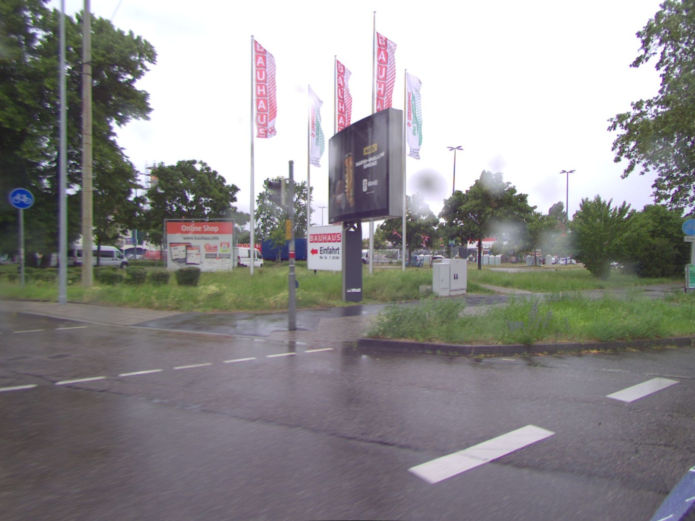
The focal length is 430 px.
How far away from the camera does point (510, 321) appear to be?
26.7 feet

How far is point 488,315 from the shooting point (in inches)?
336

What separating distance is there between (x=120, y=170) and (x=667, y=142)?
109 ft

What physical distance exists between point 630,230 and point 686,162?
476 centimetres

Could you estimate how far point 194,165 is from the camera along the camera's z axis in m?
34.3

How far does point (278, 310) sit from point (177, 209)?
23.3 m

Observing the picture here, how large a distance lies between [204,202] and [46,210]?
33.5ft

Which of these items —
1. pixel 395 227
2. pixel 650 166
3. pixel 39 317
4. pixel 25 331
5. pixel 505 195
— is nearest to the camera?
pixel 25 331

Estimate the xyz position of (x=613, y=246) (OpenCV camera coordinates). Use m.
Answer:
(14.98, -0.73, 23.93)

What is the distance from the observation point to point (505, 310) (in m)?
8.66

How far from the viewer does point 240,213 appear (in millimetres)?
34248

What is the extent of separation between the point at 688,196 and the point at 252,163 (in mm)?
21087

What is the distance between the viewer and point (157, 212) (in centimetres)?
3183

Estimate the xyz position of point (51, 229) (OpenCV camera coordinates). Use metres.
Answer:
(-19.76, -2.04, 29.20)

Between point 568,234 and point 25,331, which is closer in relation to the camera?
point 25,331

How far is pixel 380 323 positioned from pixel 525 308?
3484 mm

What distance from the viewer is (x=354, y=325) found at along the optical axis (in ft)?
30.7

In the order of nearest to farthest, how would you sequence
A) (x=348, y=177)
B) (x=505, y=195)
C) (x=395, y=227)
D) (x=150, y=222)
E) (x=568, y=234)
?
(x=348, y=177)
(x=568, y=234)
(x=505, y=195)
(x=150, y=222)
(x=395, y=227)

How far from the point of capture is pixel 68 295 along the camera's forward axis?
501 inches

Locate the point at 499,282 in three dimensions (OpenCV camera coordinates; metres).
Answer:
(7.42, 1.03, 20.86)

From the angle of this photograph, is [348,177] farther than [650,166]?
No

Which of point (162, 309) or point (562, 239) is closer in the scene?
point (162, 309)

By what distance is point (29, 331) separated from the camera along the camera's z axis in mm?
8805
